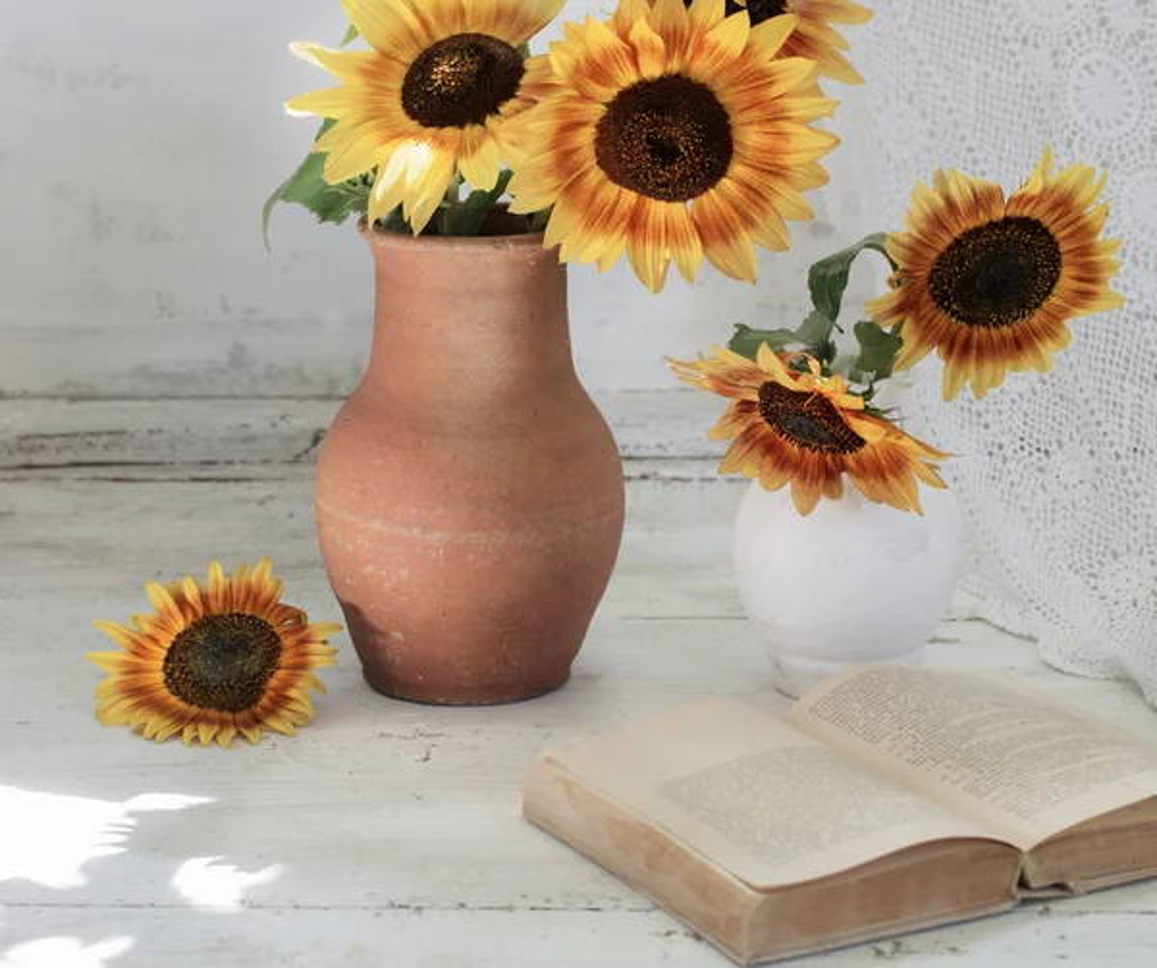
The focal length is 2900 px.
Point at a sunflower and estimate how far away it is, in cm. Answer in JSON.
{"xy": [808, 432], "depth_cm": 139.0}
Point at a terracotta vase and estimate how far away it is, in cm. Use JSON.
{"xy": [467, 477], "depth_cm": 142.0}
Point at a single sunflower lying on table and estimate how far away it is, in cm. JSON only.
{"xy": [215, 660], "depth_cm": 142.4}
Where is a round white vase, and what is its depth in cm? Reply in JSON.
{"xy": [845, 579], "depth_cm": 143.6}
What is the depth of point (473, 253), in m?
1.405
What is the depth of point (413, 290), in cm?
142.4
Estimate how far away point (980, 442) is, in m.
1.677
